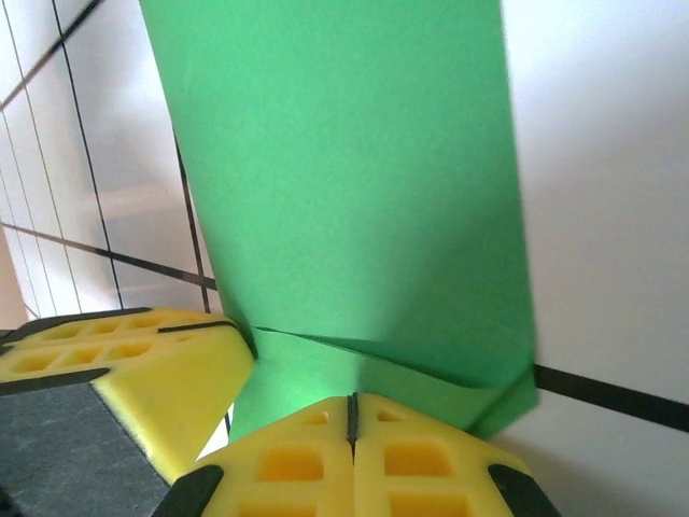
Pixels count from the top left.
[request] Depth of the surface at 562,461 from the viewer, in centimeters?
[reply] Around 6.7 centimeters
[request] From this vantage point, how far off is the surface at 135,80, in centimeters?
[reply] Around 14.6 centimeters
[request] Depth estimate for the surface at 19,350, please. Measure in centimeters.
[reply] Around 11.6 centimeters
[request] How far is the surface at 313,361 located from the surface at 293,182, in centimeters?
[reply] Around 4.4 centimeters
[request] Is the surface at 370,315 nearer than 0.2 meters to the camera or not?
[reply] Yes
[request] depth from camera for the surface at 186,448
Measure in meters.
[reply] Around 0.108 meters
